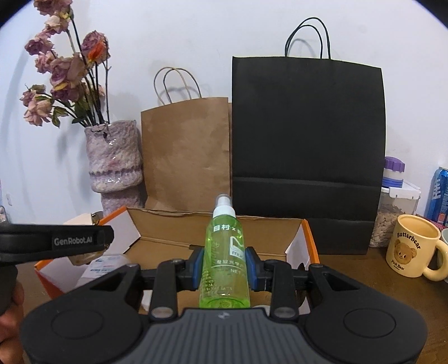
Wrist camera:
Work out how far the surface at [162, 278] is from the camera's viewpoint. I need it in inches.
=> 3.1
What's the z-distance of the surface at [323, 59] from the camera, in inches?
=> 9.3
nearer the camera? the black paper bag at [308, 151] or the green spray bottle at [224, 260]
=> green spray bottle
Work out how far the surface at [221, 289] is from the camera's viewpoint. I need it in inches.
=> 4.0
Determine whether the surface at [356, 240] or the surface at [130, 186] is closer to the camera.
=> surface at [356, 240]
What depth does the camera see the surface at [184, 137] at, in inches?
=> 14.9
